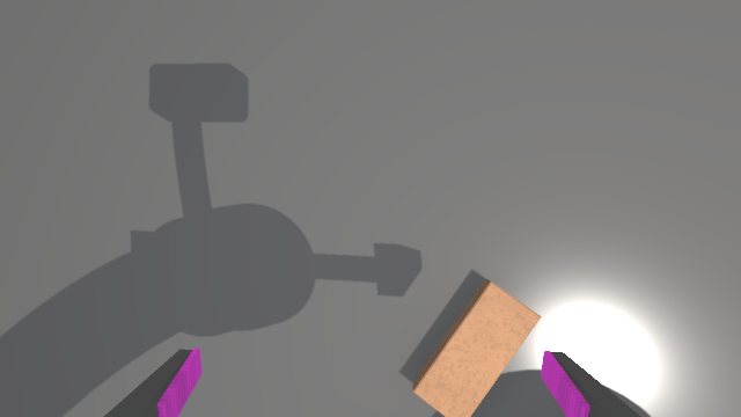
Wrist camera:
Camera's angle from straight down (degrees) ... 8
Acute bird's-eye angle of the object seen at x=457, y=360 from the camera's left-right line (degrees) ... 55
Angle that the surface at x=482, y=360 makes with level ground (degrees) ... 0
